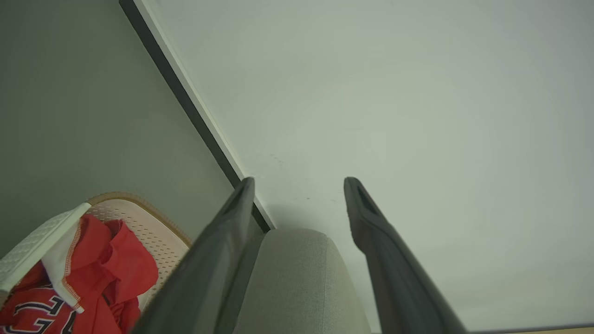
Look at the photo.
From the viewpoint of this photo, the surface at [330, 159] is 0.706 m away.
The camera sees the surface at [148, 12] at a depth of 0.495 m.
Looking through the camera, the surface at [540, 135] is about 0.588 m away.
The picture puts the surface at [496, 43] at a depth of 0.481 m.
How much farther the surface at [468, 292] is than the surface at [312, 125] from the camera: 0.447 m.
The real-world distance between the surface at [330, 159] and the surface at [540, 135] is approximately 0.590 m.
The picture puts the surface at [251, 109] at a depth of 0.629 m.
